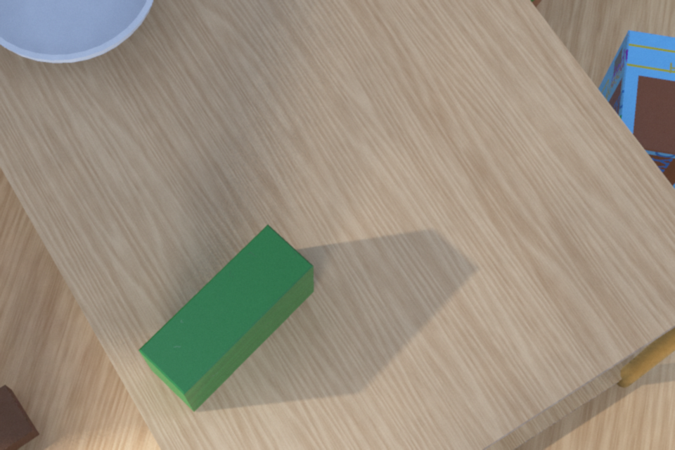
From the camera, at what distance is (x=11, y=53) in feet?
1.921

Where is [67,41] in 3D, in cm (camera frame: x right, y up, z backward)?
(-13.7, 9.3, -58.3)

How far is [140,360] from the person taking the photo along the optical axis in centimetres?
53.4

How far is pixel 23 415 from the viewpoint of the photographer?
0.740 m

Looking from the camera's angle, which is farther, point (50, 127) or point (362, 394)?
point (50, 127)

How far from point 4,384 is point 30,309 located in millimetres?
59

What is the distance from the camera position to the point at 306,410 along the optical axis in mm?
527

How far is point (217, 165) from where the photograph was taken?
0.567 metres

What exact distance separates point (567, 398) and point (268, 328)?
0.974 ft

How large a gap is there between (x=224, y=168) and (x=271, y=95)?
0.150 ft

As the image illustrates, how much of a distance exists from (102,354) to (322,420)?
0.947ft

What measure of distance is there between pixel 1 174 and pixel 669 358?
0.481 metres

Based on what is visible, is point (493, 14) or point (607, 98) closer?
point (493, 14)

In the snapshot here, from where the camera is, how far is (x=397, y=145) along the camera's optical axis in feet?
1.876

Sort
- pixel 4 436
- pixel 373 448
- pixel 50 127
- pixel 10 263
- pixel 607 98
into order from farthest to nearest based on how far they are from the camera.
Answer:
pixel 10 263
pixel 4 436
pixel 607 98
pixel 50 127
pixel 373 448

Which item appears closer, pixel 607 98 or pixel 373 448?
pixel 373 448

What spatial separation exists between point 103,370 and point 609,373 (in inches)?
13.25

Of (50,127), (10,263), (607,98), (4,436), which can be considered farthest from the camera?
(10,263)

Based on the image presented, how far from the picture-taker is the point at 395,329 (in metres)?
0.541

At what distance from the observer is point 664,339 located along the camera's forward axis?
66.1 centimetres

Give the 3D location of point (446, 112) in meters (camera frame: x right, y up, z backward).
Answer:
(0.055, 0.057, -0.578)

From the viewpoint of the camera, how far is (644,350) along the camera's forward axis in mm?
702

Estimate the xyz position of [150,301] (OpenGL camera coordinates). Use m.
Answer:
(-0.089, -0.036, -0.543)
